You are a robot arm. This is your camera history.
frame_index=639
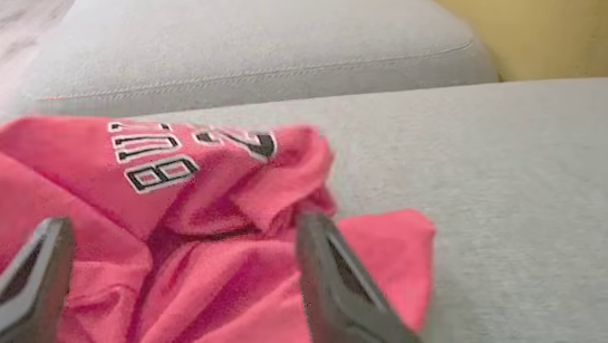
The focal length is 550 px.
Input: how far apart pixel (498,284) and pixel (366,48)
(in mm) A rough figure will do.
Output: Approximately 423 millimeters.
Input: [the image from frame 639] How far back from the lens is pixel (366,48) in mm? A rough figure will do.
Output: It's roughly 625 millimeters from the lens.
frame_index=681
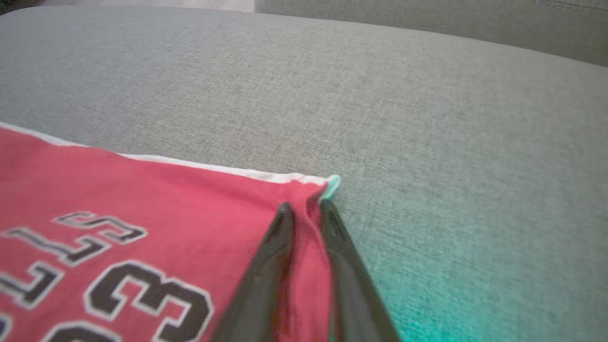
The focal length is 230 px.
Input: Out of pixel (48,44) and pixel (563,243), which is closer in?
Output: The closer one is pixel (563,243).
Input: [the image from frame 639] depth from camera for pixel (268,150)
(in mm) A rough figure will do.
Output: Looks like 236 millimeters.
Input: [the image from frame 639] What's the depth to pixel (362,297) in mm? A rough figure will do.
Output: That's 88 millimeters.
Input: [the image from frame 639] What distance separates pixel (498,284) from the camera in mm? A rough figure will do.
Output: I'd estimate 241 millimeters.
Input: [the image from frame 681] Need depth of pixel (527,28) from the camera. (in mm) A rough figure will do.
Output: Depth: 243 millimeters.
